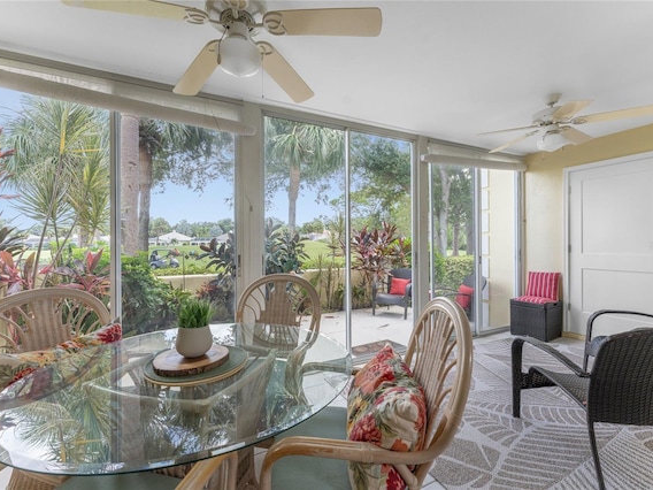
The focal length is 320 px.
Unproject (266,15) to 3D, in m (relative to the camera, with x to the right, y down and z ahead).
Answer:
(-0.25, -0.95, 1.34)

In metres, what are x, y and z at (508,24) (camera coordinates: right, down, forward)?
(1.00, -1.21, 1.80)

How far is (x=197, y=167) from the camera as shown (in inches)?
104

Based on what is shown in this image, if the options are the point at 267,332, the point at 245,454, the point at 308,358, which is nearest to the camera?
the point at 245,454

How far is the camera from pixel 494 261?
179 inches

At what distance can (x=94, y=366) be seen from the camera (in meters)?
1.39

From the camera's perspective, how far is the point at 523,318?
4239 millimetres

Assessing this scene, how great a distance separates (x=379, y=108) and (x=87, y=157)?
93.9 inches

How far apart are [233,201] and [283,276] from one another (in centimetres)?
96

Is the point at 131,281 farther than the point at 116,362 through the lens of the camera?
Yes

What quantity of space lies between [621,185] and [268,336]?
437 cm

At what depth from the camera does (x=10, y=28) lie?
1776mm

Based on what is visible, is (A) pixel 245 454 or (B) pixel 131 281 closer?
(A) pixel 245 454

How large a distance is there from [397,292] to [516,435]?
5.76 ft

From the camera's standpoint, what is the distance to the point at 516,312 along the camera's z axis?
4286 millimetres

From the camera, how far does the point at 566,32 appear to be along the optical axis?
188 cm

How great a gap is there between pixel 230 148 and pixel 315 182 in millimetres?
838

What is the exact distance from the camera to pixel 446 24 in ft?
5.86

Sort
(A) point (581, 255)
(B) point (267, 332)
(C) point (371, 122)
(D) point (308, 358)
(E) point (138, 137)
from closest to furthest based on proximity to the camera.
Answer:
(D) point (308, 358), (B) point (267, 332), (E) point (138, 137), (C) point (371, 122), (A) point (581, 255)

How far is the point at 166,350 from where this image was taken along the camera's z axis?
153 cm

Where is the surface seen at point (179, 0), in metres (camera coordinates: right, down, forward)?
(-0.73, -1.21, 1.60)

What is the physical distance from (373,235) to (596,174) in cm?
292

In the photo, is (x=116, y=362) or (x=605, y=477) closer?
(x=116, y=362)
